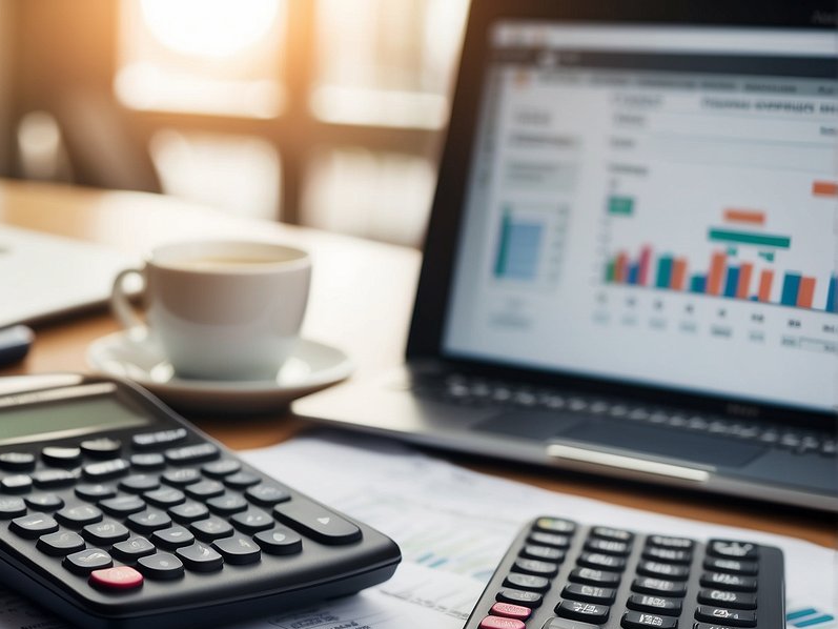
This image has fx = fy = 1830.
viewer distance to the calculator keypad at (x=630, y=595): 51.8 centimeters
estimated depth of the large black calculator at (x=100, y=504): 55.4 centimeters
